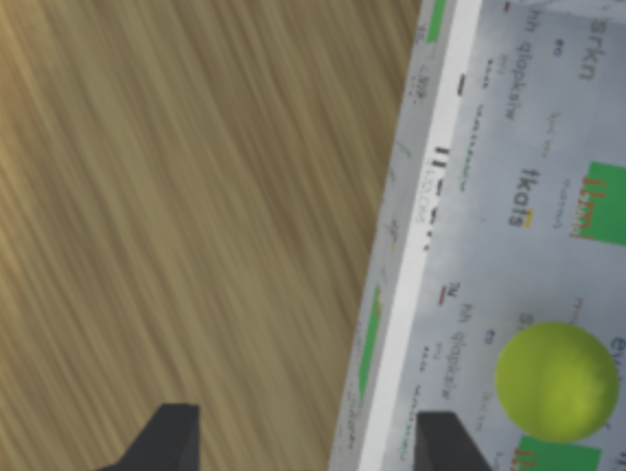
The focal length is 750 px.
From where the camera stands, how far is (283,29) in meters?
0.253

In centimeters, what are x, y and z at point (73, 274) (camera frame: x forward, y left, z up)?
(27.2, 8.6, -1.4)

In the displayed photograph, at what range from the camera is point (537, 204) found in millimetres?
259

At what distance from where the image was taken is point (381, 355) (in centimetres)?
18.7

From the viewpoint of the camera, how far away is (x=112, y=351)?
0.911 ft

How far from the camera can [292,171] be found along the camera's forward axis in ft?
0.860

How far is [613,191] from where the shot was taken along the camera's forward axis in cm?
25.7

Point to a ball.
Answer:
(557, 382)

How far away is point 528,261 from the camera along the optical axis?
0.263 metres

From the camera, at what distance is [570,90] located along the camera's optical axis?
251 mm
